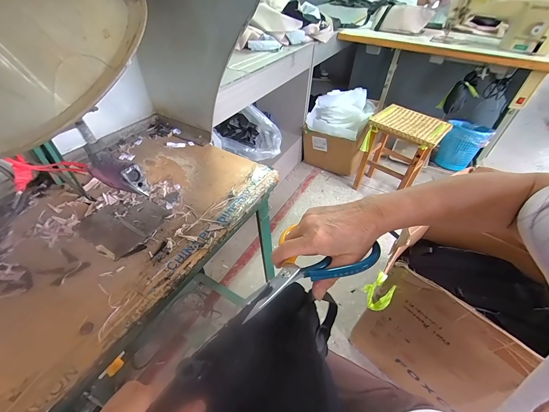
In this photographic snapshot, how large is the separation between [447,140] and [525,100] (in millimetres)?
418

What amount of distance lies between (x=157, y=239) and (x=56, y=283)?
0.123 metres

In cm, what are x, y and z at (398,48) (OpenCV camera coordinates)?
(70.5, -89.3, 145.8)

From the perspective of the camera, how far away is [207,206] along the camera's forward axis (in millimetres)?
425

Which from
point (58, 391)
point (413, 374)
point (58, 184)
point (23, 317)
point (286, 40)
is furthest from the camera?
point (286, 40)

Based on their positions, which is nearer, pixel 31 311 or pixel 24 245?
pixel 31 311

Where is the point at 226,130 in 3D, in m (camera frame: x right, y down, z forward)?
(-0.235, -0.369, 1.248)

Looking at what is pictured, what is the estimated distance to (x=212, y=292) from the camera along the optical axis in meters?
1.090

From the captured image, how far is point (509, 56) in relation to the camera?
1263mm

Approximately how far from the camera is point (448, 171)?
1.873 meters

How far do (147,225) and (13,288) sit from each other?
6.34 inches

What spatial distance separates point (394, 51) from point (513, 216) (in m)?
1.573

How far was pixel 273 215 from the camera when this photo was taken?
1563mm

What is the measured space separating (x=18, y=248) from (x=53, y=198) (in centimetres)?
10.6

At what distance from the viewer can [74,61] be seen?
0.649ft

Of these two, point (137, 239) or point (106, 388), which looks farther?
point (106, 388)

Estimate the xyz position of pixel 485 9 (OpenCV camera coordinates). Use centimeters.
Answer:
(103.7, -96.4, 126.0)

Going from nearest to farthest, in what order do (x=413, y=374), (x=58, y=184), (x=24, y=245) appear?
(x=24, y=245), (x=58, y=184), (x=413, y=374)

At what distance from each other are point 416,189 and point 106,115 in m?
0.588

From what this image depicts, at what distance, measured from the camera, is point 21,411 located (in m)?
0.227

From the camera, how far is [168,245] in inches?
14.31

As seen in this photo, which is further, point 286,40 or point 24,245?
point 286,40

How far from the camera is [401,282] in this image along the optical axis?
61.5cm
